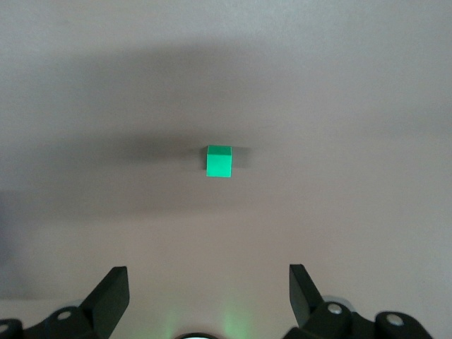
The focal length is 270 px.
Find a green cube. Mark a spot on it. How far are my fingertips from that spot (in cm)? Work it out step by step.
Where the fingertips would meet: at (209, 270), depth ~ 16.4 cm
Green cube: at (219, 155), depth ~ 38.5 cm
Ahead = object depth - fingertip depth = 38.5 - 16.4 = 22.1 cm
Right of the fingertips ~ -0.1 cm
Down from the fingertips ~ -8.2 cm
Distance = sqrt(ahead**2 + right**2 + down**2) = sqrt(22.1**2 + (-0.1)**2 + (-8.2)**2) = 23.6 cm
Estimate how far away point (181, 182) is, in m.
0.441
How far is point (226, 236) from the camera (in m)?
0.493
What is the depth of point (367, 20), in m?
0.335
